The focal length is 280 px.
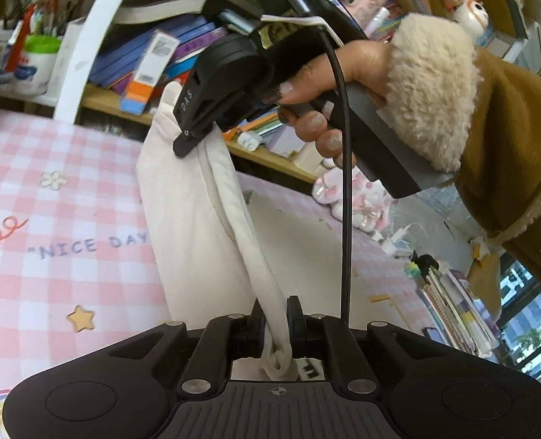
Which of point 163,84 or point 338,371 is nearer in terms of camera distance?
point 338,371

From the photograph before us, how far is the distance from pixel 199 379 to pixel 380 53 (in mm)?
176

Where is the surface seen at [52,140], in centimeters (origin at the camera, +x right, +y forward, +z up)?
(-31.3, 30.6, 11.8)

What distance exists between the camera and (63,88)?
1.031 feet

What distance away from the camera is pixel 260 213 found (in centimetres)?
47.7

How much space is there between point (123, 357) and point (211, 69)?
147mm

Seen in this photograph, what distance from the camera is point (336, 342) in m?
0.079

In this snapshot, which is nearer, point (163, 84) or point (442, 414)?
point (442, 414)

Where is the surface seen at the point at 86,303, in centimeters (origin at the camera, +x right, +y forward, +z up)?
(-15.9, 19.9, -7.0)

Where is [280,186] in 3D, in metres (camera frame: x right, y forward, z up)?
(0.023, 0.642, 0.075)

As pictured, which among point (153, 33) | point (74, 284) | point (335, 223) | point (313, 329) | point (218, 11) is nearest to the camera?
point (313, 329)

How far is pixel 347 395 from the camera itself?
0.178ft

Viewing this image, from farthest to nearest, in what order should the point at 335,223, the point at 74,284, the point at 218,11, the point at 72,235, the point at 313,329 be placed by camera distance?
the point at 335,223, the point at 218,11, the point at 72,235, the point at 74,284, the point at 313,329

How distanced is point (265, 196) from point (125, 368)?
0.506m

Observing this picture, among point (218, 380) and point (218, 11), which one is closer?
point (218, 380)

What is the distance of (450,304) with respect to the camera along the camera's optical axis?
0.596 metres

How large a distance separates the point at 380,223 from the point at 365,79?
65.7 cm

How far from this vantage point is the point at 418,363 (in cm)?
6.1

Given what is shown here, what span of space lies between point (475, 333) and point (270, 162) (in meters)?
0.647

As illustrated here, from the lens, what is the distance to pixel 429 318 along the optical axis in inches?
23.77

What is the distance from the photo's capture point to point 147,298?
244 millimetres

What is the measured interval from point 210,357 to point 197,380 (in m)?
0.012

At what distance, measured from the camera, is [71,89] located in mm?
322
